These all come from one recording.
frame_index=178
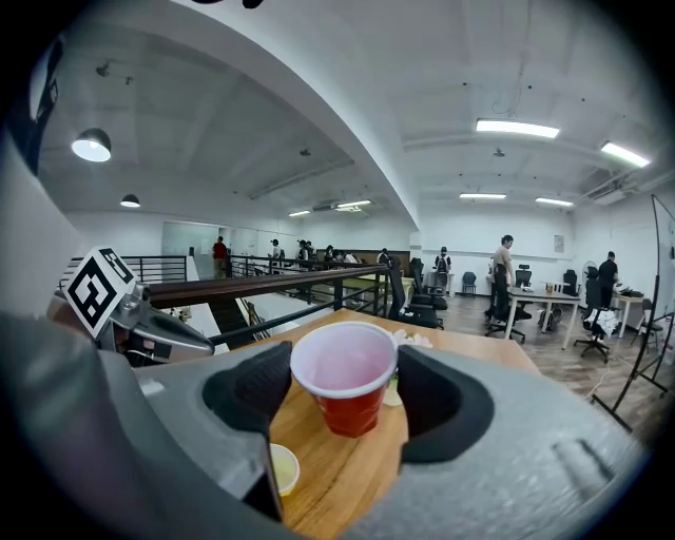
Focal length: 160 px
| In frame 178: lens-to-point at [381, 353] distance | 0.3ft |
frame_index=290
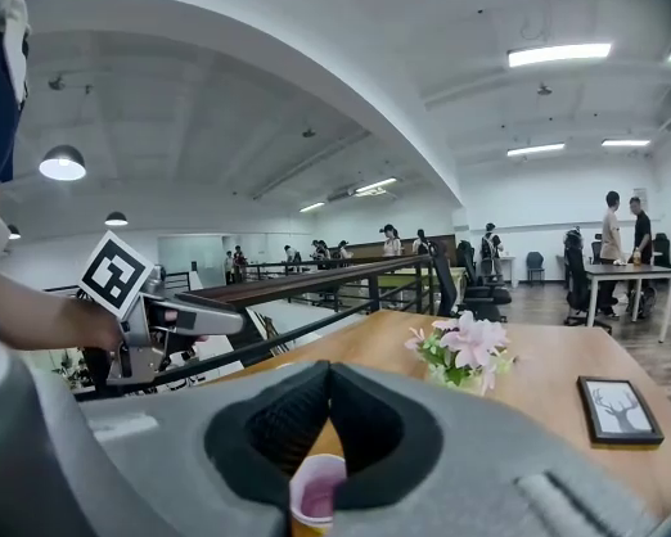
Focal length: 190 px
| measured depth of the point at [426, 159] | 7.0ft |
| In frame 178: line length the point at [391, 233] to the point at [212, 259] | 21.1ft |
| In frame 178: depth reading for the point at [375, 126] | 5.4ft |
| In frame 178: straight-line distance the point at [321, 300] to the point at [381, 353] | 11.7ft |
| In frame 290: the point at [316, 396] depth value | 0.3ft |
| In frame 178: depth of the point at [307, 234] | 19.8ft |
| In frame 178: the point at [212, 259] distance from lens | 15.1ft |
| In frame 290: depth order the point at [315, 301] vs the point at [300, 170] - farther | the point at [300, 170] |
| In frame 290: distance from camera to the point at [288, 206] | 19.6ft |
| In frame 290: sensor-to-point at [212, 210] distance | 16.0ft |
